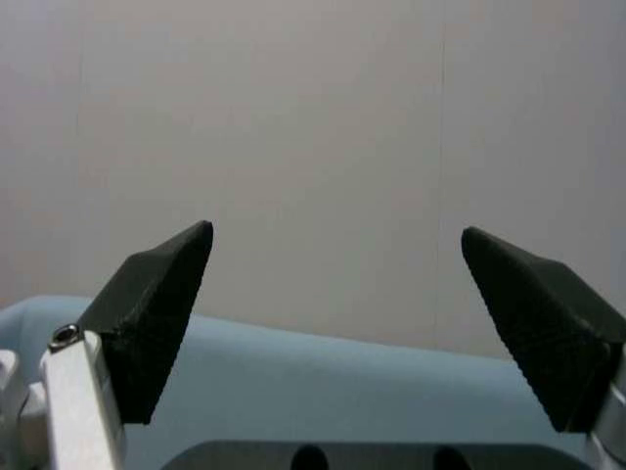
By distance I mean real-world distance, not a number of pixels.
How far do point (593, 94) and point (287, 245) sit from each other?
2.625 feet

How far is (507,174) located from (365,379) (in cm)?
64.4

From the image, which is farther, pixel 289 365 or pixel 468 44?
pixel 468 44

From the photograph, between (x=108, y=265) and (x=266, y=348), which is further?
(x=108, y=265)

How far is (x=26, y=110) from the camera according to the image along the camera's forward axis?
1034 mm

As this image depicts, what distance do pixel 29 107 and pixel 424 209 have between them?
1.272 metres

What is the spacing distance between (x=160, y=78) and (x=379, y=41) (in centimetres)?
65.6

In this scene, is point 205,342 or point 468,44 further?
point 468,44

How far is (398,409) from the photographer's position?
371mm

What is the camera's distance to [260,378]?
0.428m

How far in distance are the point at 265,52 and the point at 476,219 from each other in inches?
26.48

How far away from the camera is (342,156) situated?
2.859 ft

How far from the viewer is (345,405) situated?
0.405 meters

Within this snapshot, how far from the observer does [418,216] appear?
2.759 feet

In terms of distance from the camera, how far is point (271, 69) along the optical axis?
90.4 cm

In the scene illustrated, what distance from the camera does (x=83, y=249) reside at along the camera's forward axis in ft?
3.324

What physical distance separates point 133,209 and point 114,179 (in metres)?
0.100

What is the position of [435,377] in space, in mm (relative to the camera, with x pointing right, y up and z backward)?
(144, -121, -363)

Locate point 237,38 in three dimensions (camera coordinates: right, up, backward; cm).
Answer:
(-21.4, 43.4, -92.3)

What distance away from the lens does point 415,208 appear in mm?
843

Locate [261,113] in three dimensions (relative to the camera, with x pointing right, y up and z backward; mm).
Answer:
(-140, 266, -911)
